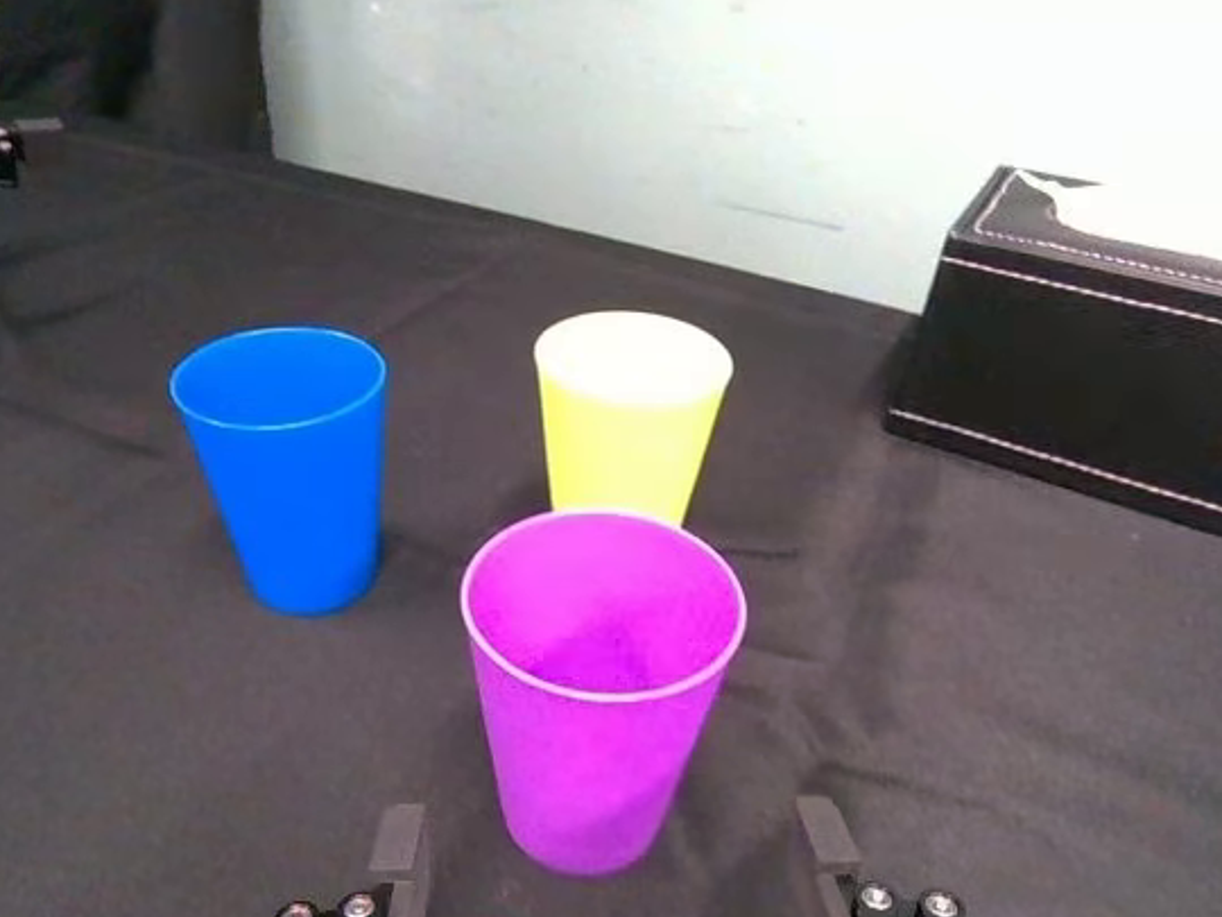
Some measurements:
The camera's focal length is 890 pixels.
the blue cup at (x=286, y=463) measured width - 0.05 metres.
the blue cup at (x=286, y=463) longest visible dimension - 0.10 metres.
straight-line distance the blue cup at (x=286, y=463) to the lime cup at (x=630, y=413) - 0.10 metres.
